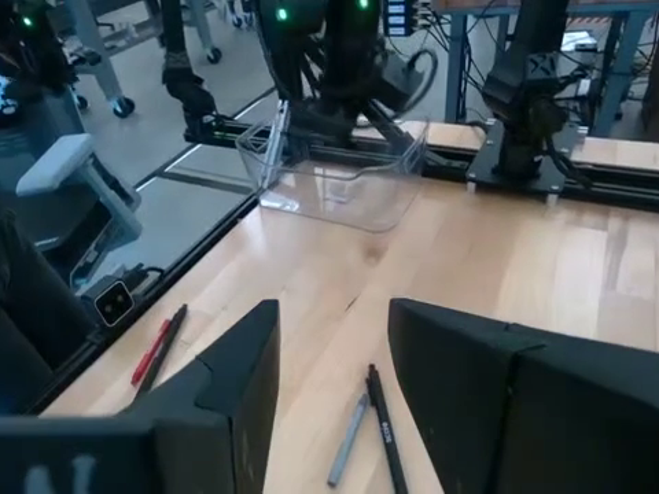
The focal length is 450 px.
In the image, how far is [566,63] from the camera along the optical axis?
566 mm

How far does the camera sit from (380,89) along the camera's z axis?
515 mm

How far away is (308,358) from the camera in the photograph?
1.527 ft

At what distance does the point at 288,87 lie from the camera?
72.2cm

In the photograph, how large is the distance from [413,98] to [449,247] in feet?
0.628

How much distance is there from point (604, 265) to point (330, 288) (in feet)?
1.032

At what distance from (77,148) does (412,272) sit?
3.073 ft

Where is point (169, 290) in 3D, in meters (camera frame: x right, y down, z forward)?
(-0.211, 0.057, 0.572)

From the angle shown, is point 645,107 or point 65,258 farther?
point 645,107

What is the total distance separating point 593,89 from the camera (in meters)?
2.117

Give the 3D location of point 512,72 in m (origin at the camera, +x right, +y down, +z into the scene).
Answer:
(0.224, -0.215, 0.562)

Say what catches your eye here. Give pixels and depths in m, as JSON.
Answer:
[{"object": "black pen", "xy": [382, 428], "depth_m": 0.394}]

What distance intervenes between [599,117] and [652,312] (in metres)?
1.925

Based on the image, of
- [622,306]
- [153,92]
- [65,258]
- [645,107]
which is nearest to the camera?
[622,306]

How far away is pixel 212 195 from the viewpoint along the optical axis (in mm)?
2284

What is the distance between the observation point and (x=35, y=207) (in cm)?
120.3

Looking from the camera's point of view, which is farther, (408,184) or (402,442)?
(408,184)

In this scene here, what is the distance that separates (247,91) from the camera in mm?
3409
